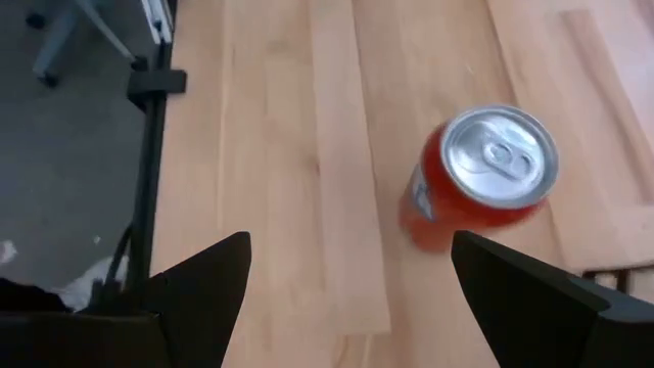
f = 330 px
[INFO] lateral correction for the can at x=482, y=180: right
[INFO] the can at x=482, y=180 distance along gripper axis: 0.052 m
